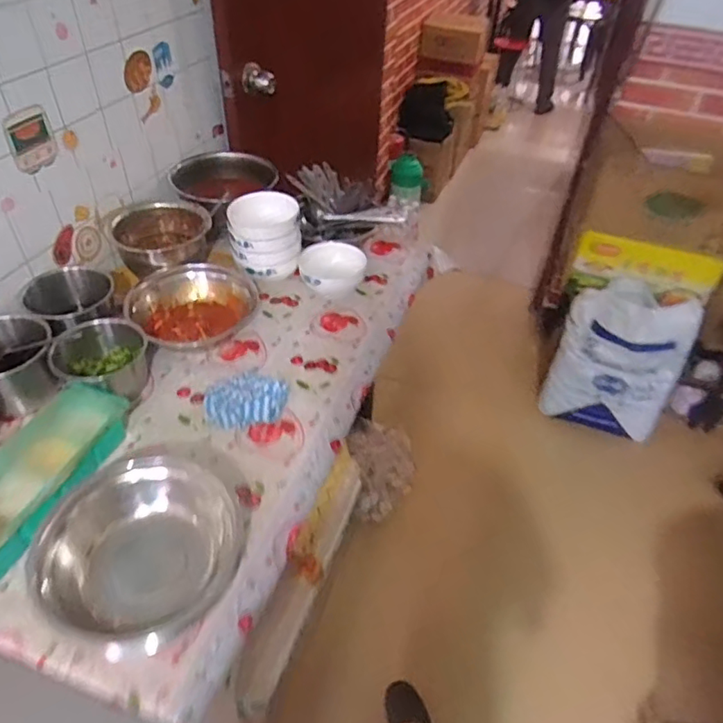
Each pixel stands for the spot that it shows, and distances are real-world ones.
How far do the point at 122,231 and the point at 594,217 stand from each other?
4.367 feet

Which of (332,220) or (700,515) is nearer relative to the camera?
(332,220)

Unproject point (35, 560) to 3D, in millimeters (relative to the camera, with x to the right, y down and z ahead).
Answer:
(-382, 233, 647)

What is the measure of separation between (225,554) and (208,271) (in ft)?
1.927

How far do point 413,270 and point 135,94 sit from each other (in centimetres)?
69.1

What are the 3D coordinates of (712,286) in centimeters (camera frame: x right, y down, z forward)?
(101.8, -21.8, 160.1)

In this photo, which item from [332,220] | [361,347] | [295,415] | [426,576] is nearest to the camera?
[295,415]

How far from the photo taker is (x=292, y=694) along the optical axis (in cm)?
128.2

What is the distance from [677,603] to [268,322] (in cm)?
141.5

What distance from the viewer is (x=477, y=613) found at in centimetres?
158.2

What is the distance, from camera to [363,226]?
1.328 metres

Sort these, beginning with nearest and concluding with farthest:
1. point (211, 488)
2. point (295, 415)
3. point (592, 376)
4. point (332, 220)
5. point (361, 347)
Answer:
1. point (211, 488)
2. point (295, 415)
3. point (361, 347)
4. point (332, 220)
5. point (592, 376)

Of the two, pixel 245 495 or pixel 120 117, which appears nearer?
pixel 245 495

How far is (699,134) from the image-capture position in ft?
5.364

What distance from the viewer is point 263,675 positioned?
1.093 m

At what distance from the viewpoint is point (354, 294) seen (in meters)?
1.221

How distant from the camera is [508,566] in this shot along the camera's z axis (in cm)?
166.0

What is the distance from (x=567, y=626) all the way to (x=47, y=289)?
158.7 centimetres

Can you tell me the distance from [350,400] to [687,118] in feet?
4.575

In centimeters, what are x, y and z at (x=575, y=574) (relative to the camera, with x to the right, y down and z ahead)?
(64.9, 64.7, 167.7)

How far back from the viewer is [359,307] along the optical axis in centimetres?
121.0

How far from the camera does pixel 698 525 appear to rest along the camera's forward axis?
170.2 cm

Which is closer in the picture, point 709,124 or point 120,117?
point 120,117
